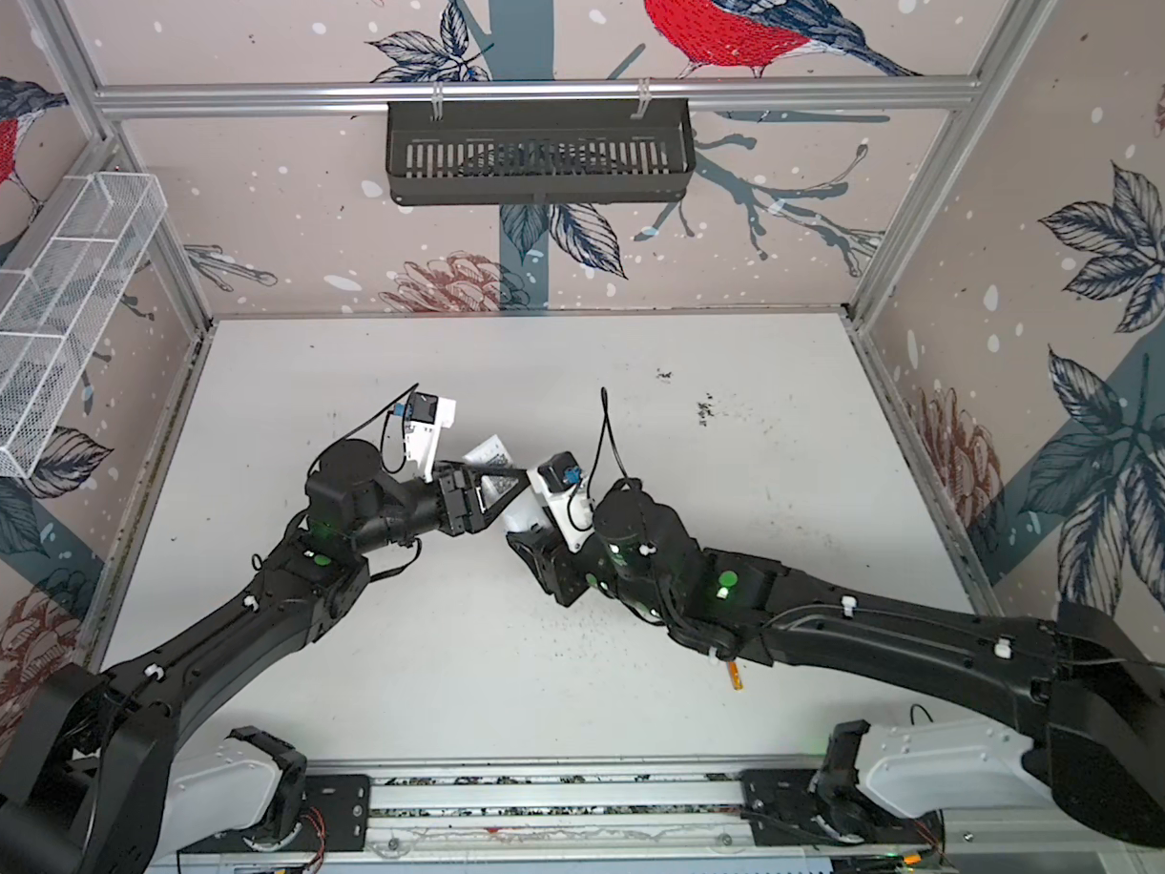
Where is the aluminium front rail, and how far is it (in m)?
(471, 815), 0.761 m
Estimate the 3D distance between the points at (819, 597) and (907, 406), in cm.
75.7
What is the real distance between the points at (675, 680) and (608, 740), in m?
0.11
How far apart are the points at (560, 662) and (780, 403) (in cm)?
55.1
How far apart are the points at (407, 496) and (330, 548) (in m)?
0.09
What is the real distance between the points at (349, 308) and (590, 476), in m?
0.76
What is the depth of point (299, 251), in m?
1.20
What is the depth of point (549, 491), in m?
0.68
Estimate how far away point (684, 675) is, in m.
0.84
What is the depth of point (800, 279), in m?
1.23
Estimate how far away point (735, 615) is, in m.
0.56
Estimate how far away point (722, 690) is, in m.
0.83
